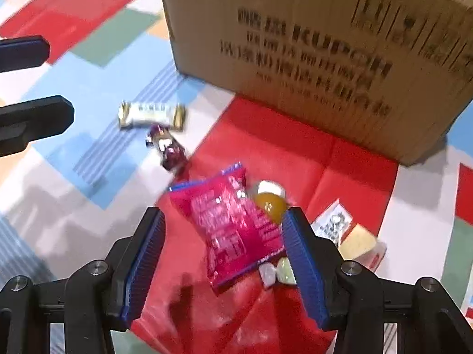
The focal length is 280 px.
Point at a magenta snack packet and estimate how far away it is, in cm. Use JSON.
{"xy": [238, 236], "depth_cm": 16.1}
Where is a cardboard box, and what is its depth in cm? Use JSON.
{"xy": [343, 20], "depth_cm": 13.8}
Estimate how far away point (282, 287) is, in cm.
16.5
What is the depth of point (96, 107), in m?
0.251
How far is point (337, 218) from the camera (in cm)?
18.2
